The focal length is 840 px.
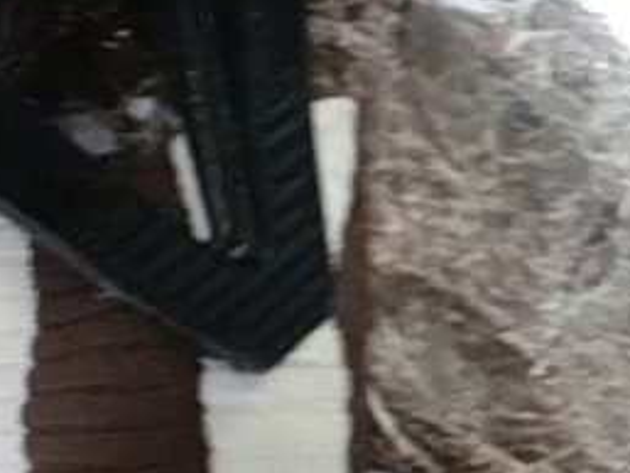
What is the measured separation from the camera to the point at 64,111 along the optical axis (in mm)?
142

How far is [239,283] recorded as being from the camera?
0.347 ft

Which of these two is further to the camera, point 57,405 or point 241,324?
point 57,405

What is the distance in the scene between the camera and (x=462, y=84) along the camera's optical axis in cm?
12.7

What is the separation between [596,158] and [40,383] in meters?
0.10

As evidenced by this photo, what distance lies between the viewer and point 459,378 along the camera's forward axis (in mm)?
127

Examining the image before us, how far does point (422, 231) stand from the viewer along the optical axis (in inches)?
5.04

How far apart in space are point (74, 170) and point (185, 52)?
0.03 meters

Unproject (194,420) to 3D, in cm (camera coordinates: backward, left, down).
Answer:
(-12.5, 1.8, 2.8)

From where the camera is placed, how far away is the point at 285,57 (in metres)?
0.10

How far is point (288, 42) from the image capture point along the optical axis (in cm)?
10.2

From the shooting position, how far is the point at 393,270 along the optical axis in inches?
5.09

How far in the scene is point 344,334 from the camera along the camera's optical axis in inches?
4.88

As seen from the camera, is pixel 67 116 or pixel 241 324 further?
pixel 67 116

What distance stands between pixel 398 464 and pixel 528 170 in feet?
0.16

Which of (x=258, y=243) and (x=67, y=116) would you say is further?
(x=67, y=116)

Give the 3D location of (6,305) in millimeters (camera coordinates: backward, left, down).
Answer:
(-141, 54, 13)

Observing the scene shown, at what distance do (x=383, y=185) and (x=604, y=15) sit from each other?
43 millimetres

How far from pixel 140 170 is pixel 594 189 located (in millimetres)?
73

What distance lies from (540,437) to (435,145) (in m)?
0.05

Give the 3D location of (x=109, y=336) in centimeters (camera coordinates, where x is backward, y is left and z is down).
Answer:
(-13.1, 3.3, 1.6)
